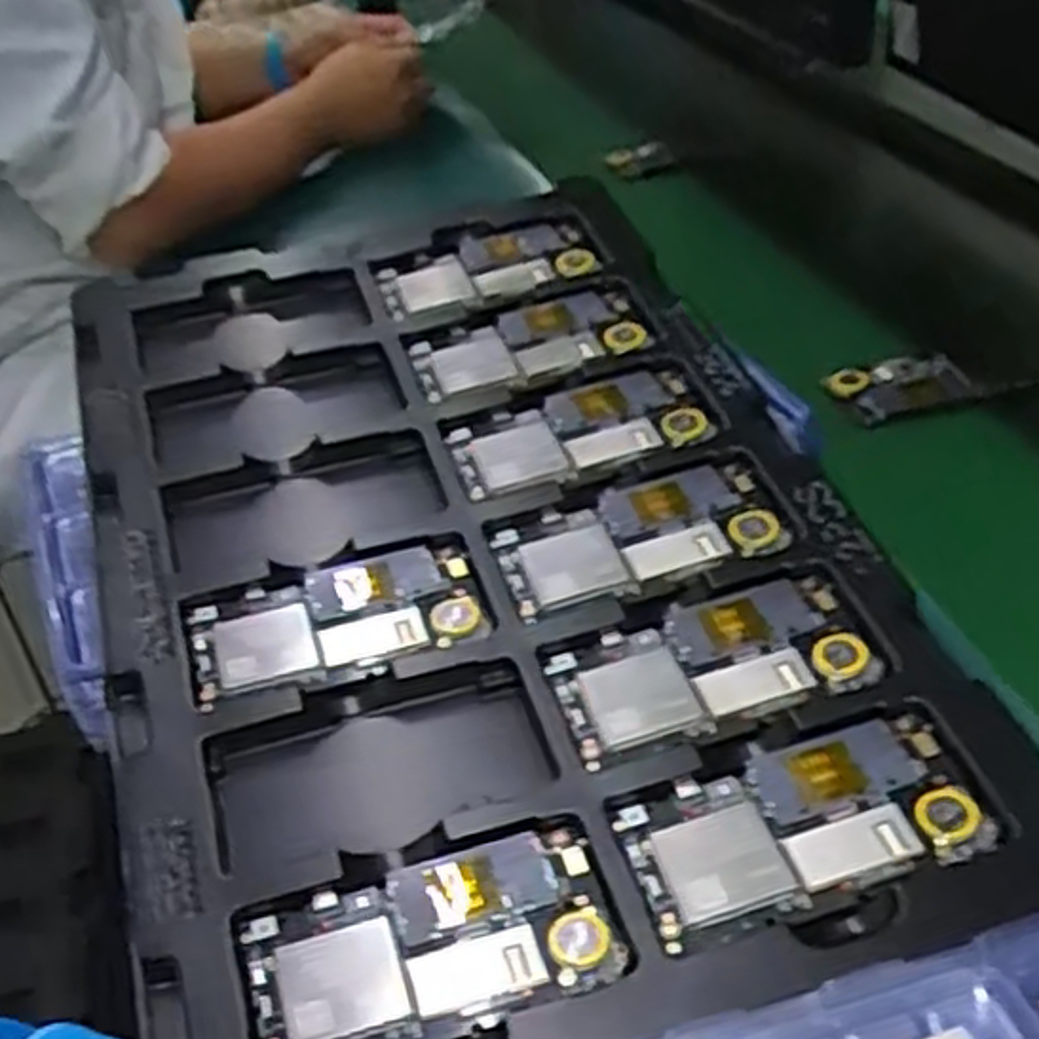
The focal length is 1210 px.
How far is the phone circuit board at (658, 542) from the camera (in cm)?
55.1
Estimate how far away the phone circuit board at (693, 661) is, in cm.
49.6
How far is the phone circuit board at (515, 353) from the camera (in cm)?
65.8
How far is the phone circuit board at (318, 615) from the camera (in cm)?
53.1
